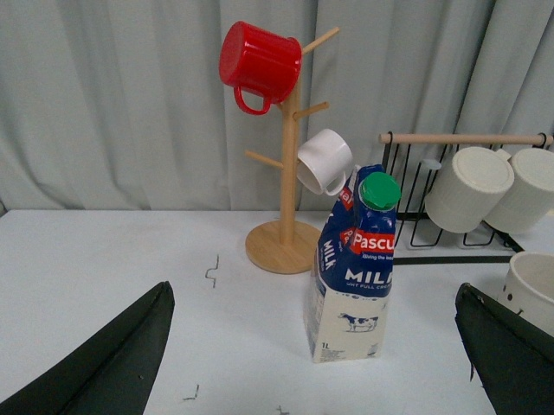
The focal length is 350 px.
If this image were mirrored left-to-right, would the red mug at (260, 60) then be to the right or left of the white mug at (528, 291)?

right

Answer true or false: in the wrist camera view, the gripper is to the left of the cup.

true

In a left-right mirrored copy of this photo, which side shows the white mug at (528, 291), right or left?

left

